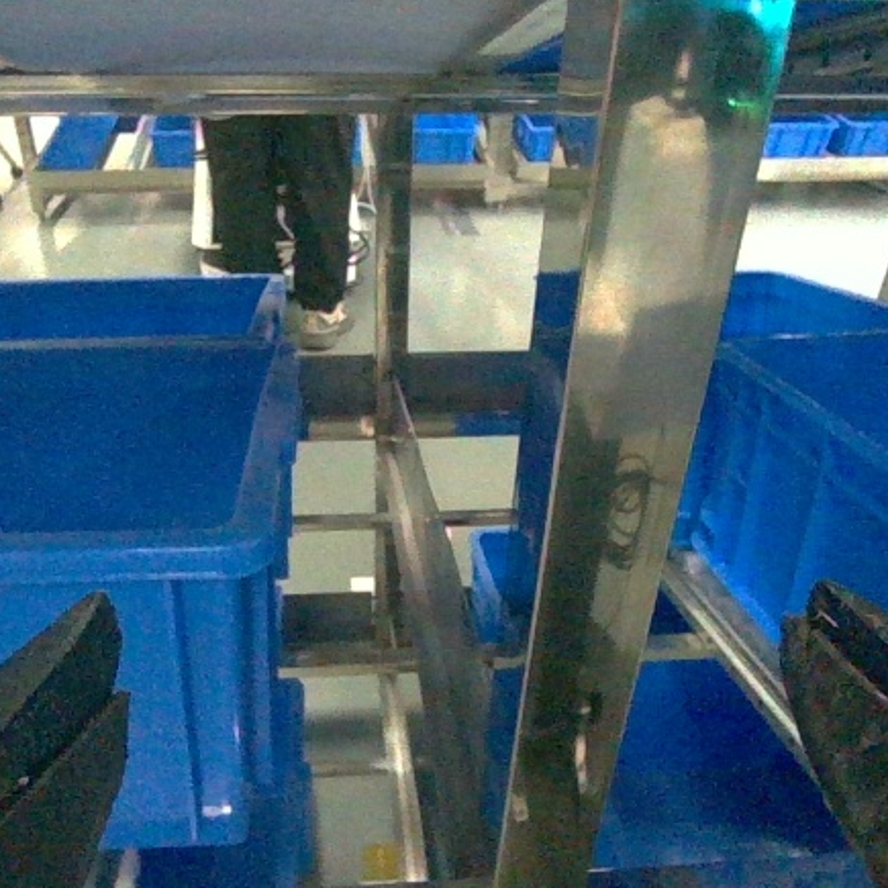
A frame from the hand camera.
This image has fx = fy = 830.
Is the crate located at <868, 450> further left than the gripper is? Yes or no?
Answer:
no
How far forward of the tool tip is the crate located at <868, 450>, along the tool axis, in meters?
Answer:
Around 0.291 m forward.
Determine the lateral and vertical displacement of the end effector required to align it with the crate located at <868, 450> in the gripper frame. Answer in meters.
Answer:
Shift 0.248 m right and 0.166 m down.
